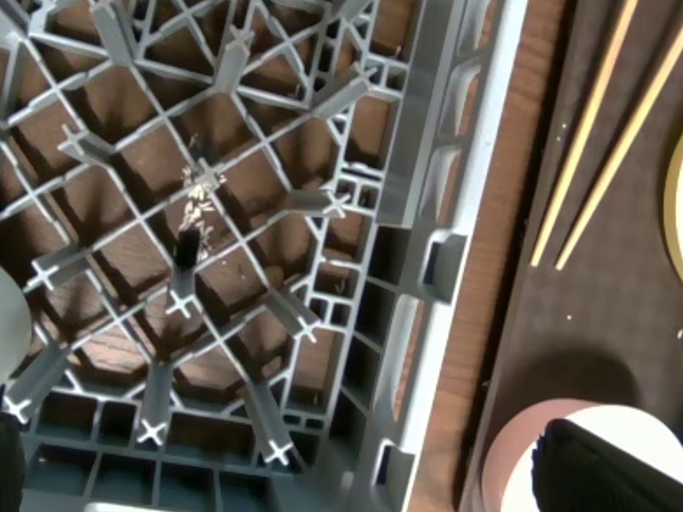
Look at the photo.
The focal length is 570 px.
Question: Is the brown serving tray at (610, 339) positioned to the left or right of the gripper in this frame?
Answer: right

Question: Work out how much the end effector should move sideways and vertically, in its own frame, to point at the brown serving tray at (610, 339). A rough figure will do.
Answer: 0.21 m to the right, 0.14 m down

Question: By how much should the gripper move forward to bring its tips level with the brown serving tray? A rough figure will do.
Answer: approx. 0.23 m

